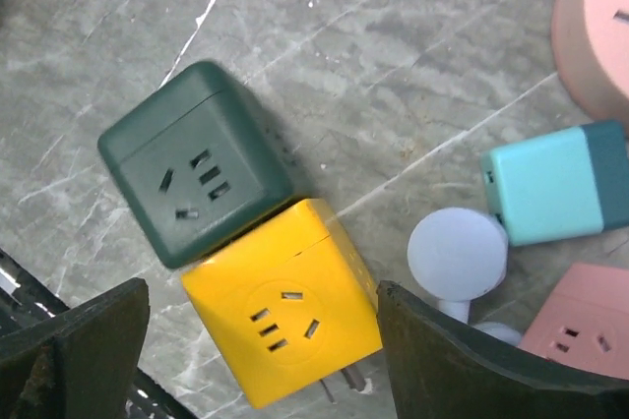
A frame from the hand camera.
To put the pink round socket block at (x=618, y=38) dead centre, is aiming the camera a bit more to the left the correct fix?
no
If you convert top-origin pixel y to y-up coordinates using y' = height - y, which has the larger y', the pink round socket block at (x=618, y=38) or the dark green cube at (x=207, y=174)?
the pink round socket block
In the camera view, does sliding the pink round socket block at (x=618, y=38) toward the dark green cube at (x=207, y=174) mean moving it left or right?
left
